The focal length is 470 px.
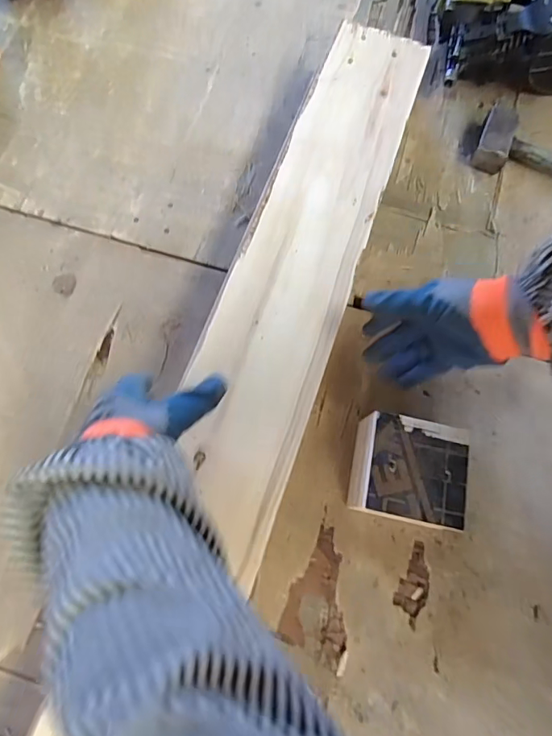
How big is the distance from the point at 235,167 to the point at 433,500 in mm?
459

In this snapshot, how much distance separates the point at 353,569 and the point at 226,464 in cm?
17.8

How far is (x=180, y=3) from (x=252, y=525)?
0.750 m

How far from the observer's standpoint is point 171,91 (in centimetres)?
62.2

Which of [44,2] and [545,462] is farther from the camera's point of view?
[44,2]

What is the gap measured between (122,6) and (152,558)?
781mm

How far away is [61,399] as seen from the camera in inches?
19.44

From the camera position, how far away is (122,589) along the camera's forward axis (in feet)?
0.748

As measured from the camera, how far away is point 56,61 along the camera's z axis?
0.621 m

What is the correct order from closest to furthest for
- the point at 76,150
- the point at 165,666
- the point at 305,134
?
the point at 165,666
the point at 305,134
the point at 76,150

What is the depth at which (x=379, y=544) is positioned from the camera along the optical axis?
493mm

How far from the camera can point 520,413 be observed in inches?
21.12

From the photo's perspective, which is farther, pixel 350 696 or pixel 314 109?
pixel 314 109

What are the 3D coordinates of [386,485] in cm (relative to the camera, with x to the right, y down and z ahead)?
(9.8, 10.4, 43.2)

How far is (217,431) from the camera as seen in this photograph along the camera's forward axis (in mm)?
425

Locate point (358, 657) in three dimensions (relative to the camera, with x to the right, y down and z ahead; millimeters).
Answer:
(76, 270, 467)

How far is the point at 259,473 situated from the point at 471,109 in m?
0.598

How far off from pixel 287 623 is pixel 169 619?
29.1cm

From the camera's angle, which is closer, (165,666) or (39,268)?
(165,666)

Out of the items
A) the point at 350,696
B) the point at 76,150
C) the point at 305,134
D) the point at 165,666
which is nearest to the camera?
the point at 165,666

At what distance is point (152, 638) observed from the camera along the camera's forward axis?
20.7 centimetres

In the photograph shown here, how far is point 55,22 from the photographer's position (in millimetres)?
646

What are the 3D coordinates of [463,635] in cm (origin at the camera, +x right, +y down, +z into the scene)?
(17.7, 25.2, 47.4)
